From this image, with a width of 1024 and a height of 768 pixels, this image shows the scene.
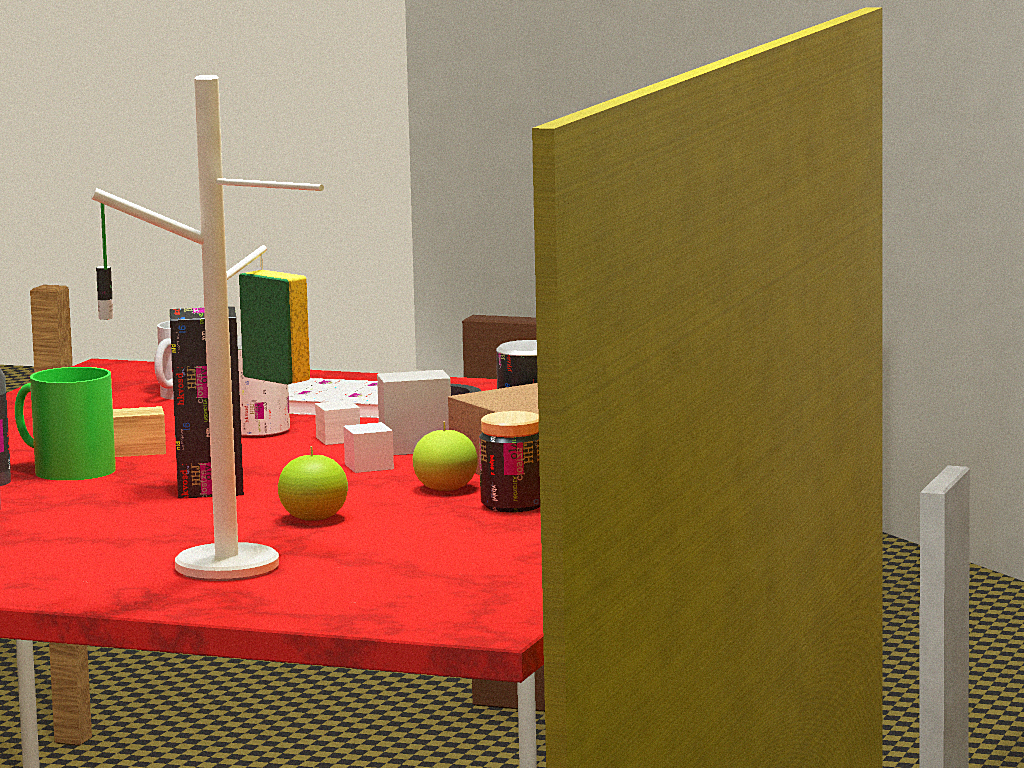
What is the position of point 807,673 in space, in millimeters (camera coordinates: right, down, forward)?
(332, 325, 3625)

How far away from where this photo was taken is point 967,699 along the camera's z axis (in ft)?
17.132

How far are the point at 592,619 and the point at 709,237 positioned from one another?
18.54 inches

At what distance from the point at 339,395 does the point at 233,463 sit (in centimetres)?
75.0

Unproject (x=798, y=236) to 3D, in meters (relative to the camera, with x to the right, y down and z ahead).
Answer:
(0.311, -0.160, 3.500)

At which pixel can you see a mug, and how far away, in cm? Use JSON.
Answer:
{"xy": [69, 423], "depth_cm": 354.8}

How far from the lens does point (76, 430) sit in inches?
139.77

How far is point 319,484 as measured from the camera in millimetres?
3320

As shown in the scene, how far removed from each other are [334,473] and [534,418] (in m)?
0.218

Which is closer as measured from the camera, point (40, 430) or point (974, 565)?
point (40, 430)

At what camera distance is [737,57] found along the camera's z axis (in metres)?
3.283

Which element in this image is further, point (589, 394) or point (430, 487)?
point (430, 487)

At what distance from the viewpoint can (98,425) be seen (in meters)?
3.562

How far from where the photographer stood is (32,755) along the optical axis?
17.906ft

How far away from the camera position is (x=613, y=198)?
114.38 inches

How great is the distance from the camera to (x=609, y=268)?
114.35 inches

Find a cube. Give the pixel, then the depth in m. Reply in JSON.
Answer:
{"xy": [368, 447], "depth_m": 3.562}

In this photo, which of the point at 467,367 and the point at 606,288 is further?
the point at 467,367

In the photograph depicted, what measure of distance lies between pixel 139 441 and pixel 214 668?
2497 millimetres
